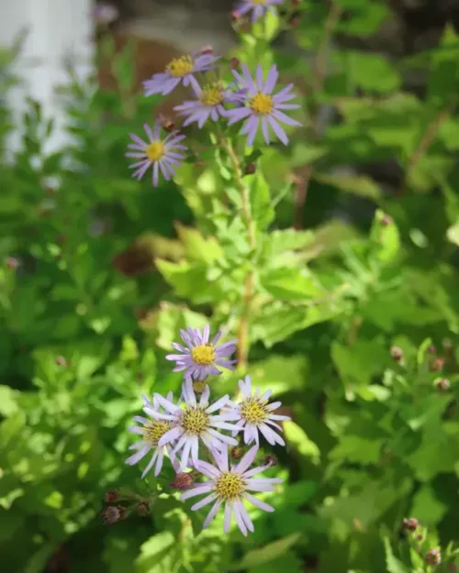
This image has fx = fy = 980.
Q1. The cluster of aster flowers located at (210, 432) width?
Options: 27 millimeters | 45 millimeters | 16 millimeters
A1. 45 millimeters

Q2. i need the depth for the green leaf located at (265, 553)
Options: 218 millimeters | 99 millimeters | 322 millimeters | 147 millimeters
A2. 322 millimeters

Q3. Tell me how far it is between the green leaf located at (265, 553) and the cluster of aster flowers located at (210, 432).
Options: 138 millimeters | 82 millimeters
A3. 82 millimeters

